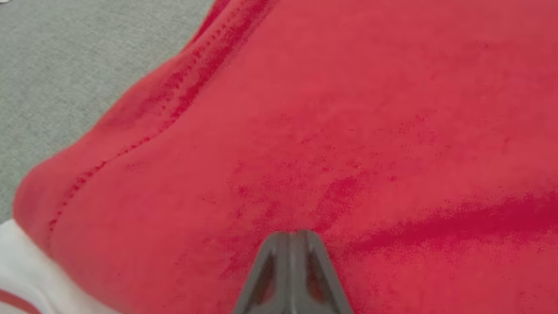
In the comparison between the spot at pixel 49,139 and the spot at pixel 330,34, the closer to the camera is the spot at pixel 330,34.
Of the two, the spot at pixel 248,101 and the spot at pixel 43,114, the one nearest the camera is the spot at pixel 248,101.
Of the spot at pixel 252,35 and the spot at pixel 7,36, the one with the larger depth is the spot at pixel 7,36.
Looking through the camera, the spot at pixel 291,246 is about ten centimetres away.
